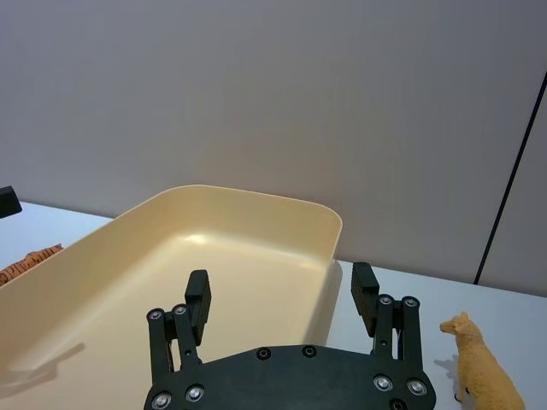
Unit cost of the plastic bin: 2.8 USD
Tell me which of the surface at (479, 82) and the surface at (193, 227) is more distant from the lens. The more distant is the surface at (193, 227).
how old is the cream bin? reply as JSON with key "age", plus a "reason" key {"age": null, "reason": "can't tell the bin's age from a photo"}
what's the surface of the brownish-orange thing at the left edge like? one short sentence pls It has a ridged, striped-looking surface.
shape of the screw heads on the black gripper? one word Round
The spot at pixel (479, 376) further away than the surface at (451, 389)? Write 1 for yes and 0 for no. 0
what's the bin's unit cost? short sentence The bin's unit cost is 2.8 USD.
